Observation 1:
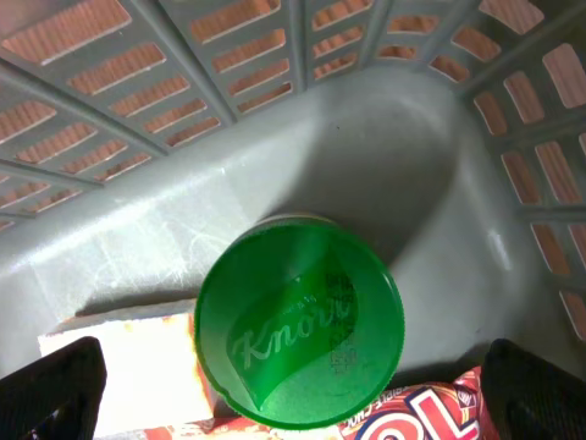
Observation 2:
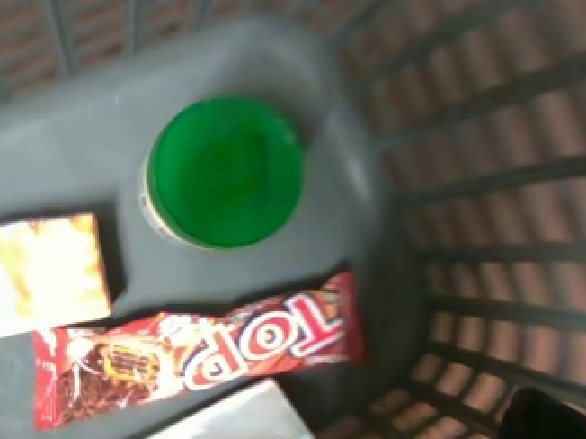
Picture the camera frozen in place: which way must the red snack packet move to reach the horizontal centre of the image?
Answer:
right
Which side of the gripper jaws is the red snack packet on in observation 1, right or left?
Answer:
right
